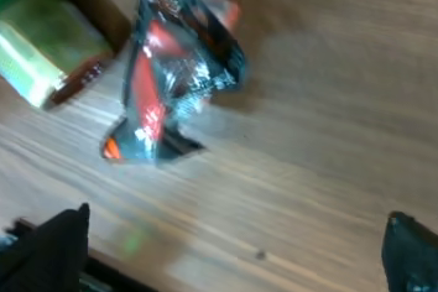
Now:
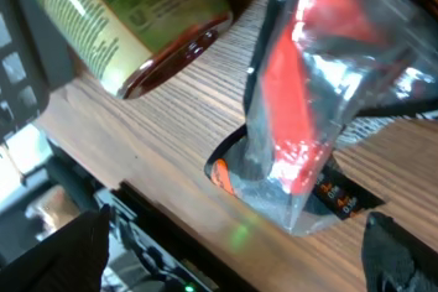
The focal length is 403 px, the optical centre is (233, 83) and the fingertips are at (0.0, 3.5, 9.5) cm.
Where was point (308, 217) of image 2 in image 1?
[164, 157]
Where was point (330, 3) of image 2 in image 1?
[162, 39]
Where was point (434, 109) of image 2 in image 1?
[210, 85]
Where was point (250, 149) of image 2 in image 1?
[129, 126]
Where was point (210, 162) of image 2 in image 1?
[104, 146]
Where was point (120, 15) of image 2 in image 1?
[43, 51]
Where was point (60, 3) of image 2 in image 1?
out of view
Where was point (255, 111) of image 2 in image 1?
[130, 102]
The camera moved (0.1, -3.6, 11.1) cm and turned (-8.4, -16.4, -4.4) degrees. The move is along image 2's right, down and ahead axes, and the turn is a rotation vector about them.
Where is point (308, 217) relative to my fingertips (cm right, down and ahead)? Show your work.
In image 1: (164, 157)
Lens distortion: small
Corrected for the turn = (164, 157) rotated by (8.4, 16.4, 4.4) degrees = (277, 95)
Shift in y = 95 − 217 = -122 px
Pixels from centre = 95 − 83 = 12 px
Depth = (focal length × move down − pixels from centre × move ahead) ÷ shift = (403 × (-3.6) − 12 × 11.1) ÷ (-122) = (-1450.8 − 133.2) ÷ (-122) = -1584 ÷ (-122) = 13.0 cm
Right of the camera = (x − centre x) × depth ÷ focal length = (308 − 233) × 13.0 ÷ 403 = 2.4 cm
Down from the camera = (y − centre y) × depth ÷ focal length = (217 − 83) × 13.0 ÷ 403 = 4.3 cm
From the fingertips = (right, down, depth) − fingertips = (2.4, 4.3, 13.0) − (0.0, 3.5, 9.5) = (2.4, 0.8, 3.5) cm
Between the fingers? no
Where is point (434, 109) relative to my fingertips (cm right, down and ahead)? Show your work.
In image 1: (210, 85)
Lens distortion: small
Corrected for the turn = (210, 85) rotated by (8.4, 16.4, 4.4) degrees = (330, 27)
Shift in x = 330 − 434 = -104 px
Pixels from centre = 330 − 233 = 97 px
Depth = (focal length × move right − pixels from centre × move ahead) ÷ shift = (403 × 0.1 − 97 × 11.1) ÷ (-104) = (40.3 − 1076.7) ÷ (-104) = -1036.4 ÷ (-104) = 10.0 cm
Right of the camera = (x − centre x) × depth ÷ focal length = (434 − 233) × 10.0 ÷ 403 = 5.0 cm
Down from the camera = (y − centre y) × depth ÷ focal length = (109 − 83) × 10.0 ÷ 403 = 0.6 cm
From the fingertips = (right, down, depth) − fingertips = (5.0, 0.6, 10.0) − (0.0, 3.5, 9.5) = (5.0, -2.9, 0.5) cm
Between the fingers? no
